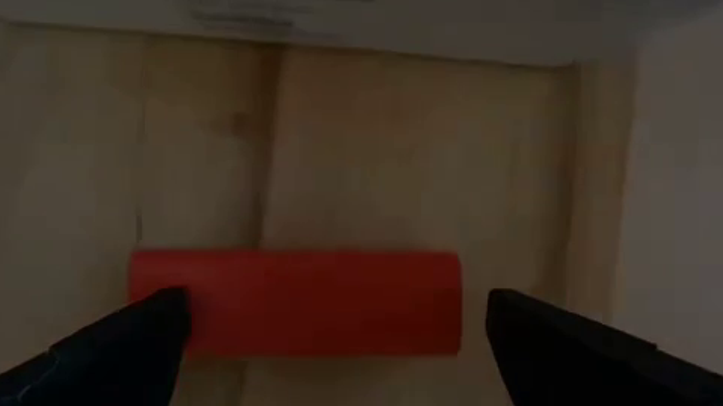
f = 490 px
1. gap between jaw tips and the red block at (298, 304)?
About 1.0 centimeters.
